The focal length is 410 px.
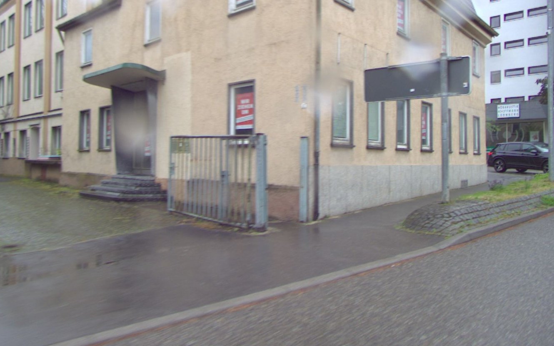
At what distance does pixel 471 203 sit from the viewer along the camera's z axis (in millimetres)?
8394

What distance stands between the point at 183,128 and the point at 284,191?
13.1 feet

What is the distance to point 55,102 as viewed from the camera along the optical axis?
20317 mm

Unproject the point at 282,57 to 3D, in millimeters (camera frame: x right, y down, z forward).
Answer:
(125, -2482, 9097)

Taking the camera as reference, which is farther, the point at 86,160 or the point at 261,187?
the point at 86,160

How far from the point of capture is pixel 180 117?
11.5 m

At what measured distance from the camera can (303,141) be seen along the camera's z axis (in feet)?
28.0

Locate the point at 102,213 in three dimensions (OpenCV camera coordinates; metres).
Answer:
(-4.08, 0.92, 9.45)

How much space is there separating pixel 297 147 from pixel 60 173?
1219cm

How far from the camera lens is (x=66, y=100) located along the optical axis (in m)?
16.3

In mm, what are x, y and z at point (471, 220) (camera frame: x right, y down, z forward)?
(3429, 790, 7685)

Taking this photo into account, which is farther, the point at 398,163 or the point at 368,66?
the point at 398,163

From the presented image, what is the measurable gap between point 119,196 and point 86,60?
22.6 ft

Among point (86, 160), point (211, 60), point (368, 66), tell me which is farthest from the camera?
point (86, 160)

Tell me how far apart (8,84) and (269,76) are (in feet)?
78.5

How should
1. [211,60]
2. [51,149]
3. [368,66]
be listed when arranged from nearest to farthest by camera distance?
[368,66], [211,60], [51,149]

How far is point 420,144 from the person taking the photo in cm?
1302

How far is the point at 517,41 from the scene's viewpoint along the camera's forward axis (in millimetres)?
43705

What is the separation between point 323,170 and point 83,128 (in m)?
11.0

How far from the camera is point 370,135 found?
1058cm

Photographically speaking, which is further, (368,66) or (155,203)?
(155,203)

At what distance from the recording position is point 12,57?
24.6 m

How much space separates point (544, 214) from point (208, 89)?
823 cm
